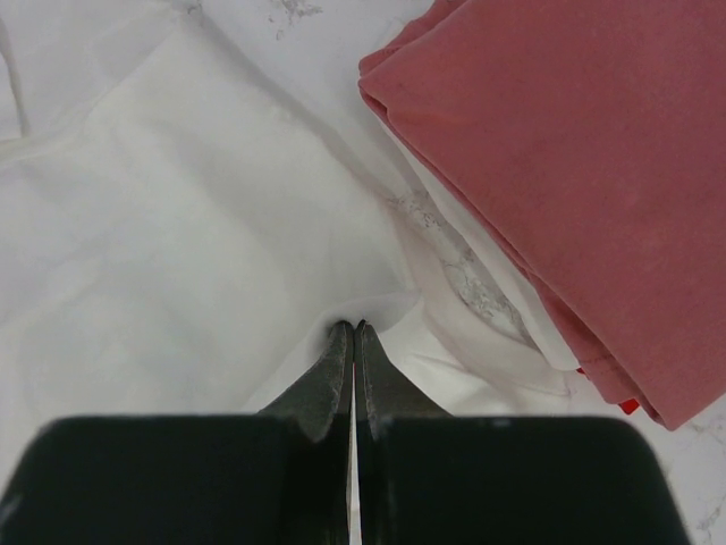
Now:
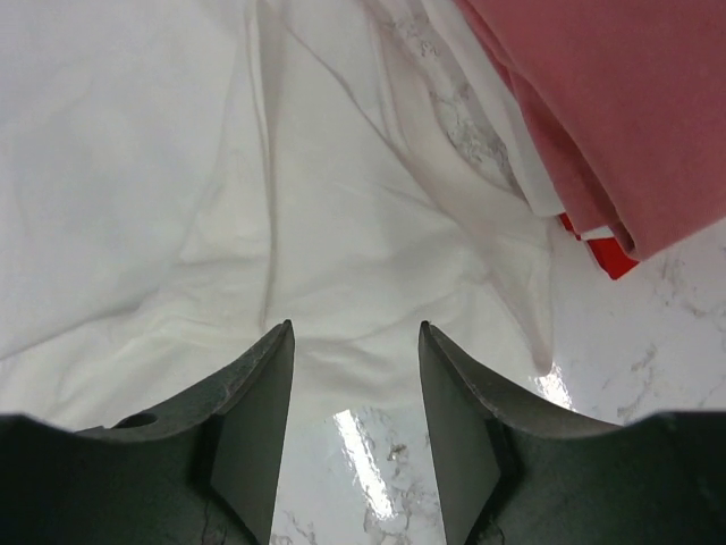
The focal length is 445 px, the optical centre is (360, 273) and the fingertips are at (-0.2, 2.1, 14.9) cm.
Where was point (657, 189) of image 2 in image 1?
[676, 377]
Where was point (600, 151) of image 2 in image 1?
[626, 351]
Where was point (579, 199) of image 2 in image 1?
[606, 377]
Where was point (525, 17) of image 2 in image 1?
[543, 240]
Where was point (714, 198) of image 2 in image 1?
[719, 380]
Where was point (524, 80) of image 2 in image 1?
[545, 284]
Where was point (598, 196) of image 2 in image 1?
[625, 379]
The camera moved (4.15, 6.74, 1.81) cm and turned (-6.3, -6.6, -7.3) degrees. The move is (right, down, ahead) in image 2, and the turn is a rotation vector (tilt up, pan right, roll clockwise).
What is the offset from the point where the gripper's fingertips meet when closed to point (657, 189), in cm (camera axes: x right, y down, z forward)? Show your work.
Match in image 1: (676, 377)
Lens distortion: small
Without the rotation = (676, 377) rotated by (6.3, 6.6, 7.3) degrees = (736, 379)
Shift in y = 379 - 189 = 190 px
Pixels from centre = 379 - 273 = 106 px
Depth = (focal length × move down - pixels from centre × move ahead) / shift = (445 × 6.74 - 106 × 1.81) / 190 = (2999.3 - 191.86) / 190 = 2807.44 / 190 = 14.8 cm
Right of the camera = (x - centre x) × depth / focal length = (657 - 360) × 14.8 / 445 = 9.9 cm
Down from the camera = (y - centre y) × depth / focal length = (189 - 273) × 14.8 / 445 = -2.8 cm
Offset = (right, down, depth) - fingertips = (9.9, -2.8, 14.8) - (-0.2, 2.1, 14.9) = (10.1, -4.9, -0.1) cm
Between the fingers? no
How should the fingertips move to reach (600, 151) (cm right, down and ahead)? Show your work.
Match in image 1: (626, 351)
Lens distortion: small
Without the rotation = (626, 351) rotated by (6.3, 6.6, 7.3) degrees = (685, 344)
Shift in y = 344 - 151 = 193 px
Pixels from centre = 344 - 273 = 71 px
Depth = (focal length × move down - pixels from centre × move ahead) / shift = (445 × 6.74 - 71 × 1.81) / 193 = (2999.3 - 128.51) / 193 = 2870.79 / 193 = 14.9 cm
Right of the camera = (x - centre x) × depth / focal length = (600 - 360) × 14.9 / 445 = 8.0 cm
Down from the camera = (y - centre y) × depth / focal length = (151 - 273) × 14.9 / 445 = -4.1 cm
Offset = (right, down, depth) - fingertips = (8.0, -4.1, 14.9) - (-0.2, 2.1, 14.9) = (8.2, -6.2, 0.0) cm
Between the fingers? no
